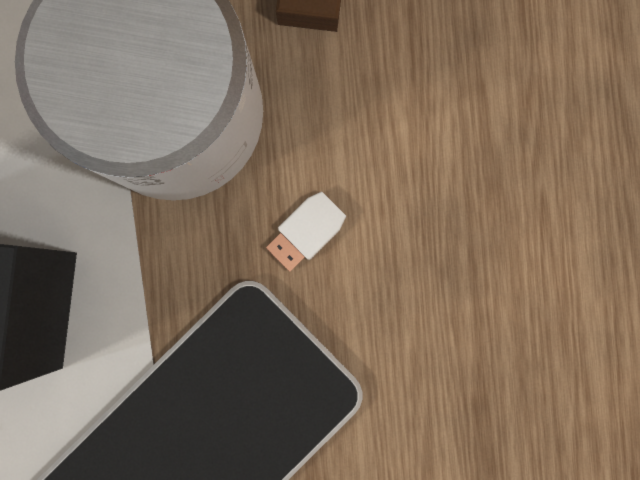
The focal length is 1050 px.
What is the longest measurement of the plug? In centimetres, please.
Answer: approximately 3.3cm
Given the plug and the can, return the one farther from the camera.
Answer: the plug
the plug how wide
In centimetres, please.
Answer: approximately 1.8cm
